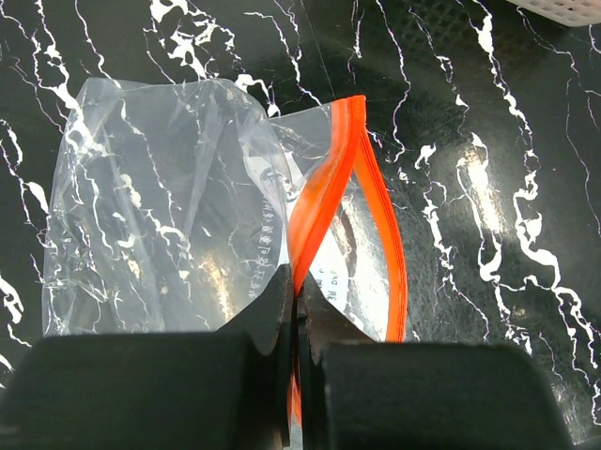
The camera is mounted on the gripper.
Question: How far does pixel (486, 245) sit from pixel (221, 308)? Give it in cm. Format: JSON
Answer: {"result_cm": 22.7}

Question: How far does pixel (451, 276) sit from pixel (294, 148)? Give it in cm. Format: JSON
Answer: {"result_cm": 16.6}

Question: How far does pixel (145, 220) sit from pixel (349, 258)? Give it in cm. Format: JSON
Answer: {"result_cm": 17.1}

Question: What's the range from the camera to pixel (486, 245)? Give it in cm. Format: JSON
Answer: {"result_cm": 29.9}

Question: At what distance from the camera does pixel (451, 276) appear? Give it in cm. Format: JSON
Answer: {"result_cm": 30.1}

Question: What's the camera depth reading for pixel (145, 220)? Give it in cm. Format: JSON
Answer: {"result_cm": 29.9}

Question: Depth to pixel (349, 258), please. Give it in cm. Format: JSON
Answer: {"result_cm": 30.1}

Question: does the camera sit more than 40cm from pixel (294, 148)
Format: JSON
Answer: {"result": false}

